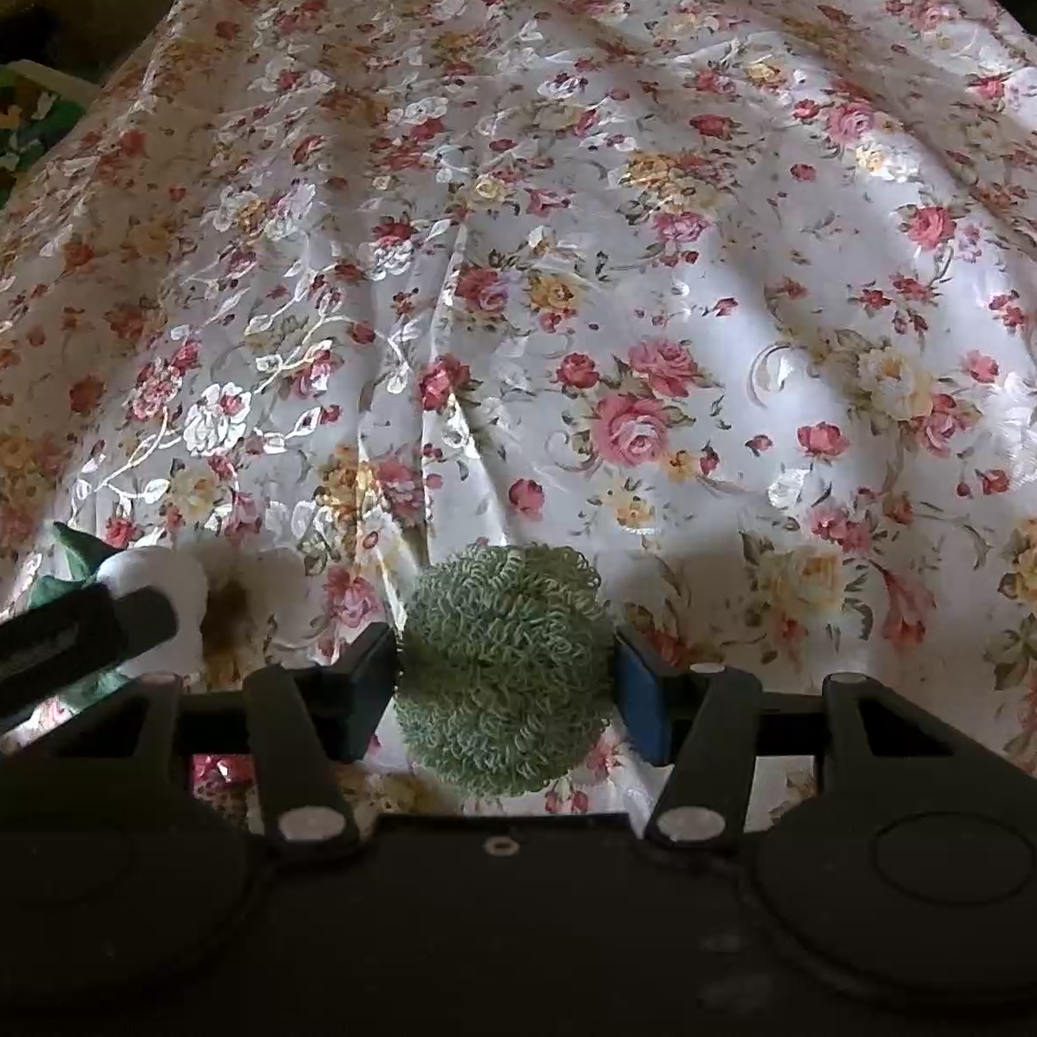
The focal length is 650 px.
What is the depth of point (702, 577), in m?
0.189
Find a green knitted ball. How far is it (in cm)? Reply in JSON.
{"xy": [505, 635], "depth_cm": 12.0}
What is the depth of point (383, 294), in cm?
28.8
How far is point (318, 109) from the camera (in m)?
0.380
